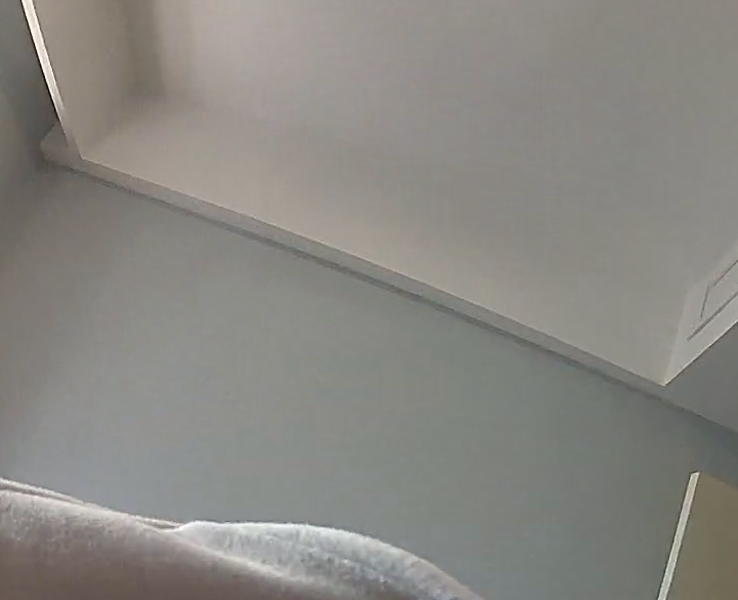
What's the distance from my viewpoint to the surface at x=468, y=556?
Roughly 218.5 centimeters from the viewpoint.
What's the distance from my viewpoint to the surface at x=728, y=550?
Roughly 207.2 centimeters from the viewpoint.
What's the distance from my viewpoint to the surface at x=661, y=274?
Roughly 242.7 centimeters from the viewpoint.
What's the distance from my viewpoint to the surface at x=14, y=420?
Roughly 231.7 centimeters from the viewpoint.
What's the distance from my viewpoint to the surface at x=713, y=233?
Roughly 215.1 centimeters from the viewpoint.
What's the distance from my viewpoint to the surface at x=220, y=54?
Roughly 242.2 centimeters from the viewpoint.
